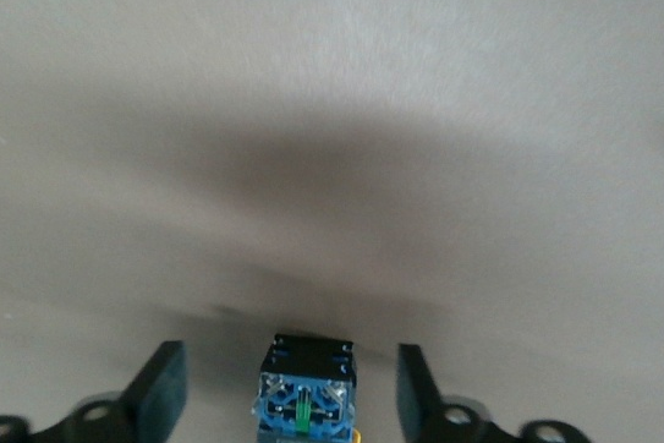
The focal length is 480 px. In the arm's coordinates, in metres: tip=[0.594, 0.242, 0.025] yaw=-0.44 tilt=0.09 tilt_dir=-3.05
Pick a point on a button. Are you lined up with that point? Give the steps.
Button: at (305, 415)
Spot straight below the gripper: (303, 331)
Offset right in the picture ≈ 0.002 m
Offset up in the picture ≈ -0.021 m
Picture right, in the arm's axes = (cos(yaw), sin(yaw)) = (cos(-0.44), sin(-0.44)) = (0.905, -0.426)
Picture up, in the arm's axes = (-sin(yaw), cos(yaw)) = (0.426, 0.905)
Move = offset right * picture right + offset up * picture up = 0.002 * (0.905, -0.426) + (-0.021) * (0.426, 0.905) = (-0.007, -0.020) m
Target = tip + move = (0.594, 0.242) + (-0.007, -0.020) = (0.587, 0.222) m
Distance to move = sqrt((-0.007)^2 + (-0.020)^2) = 0.021 m
Lined up (within 0.02 m)? 0.021 >= 0.02, so no
